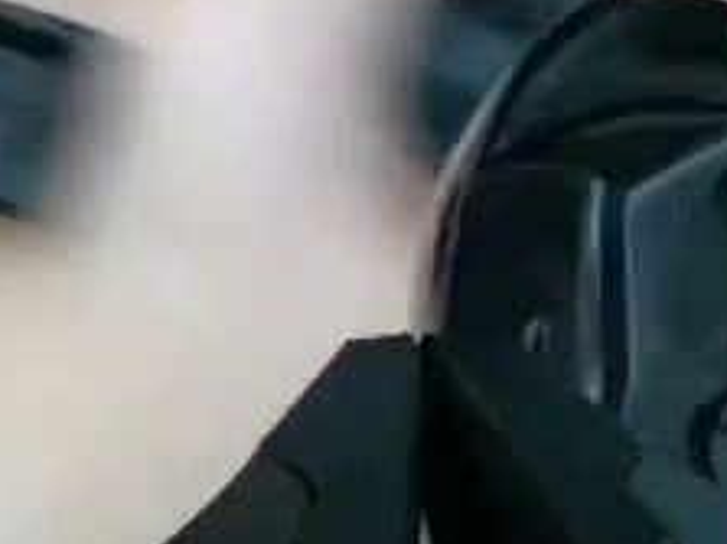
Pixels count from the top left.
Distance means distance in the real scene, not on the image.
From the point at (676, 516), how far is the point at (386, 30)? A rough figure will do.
Around 274 mm.

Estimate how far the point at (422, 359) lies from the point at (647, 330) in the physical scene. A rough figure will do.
It's about 48 mm.

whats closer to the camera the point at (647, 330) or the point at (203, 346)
Looks like the point at (647, 330).

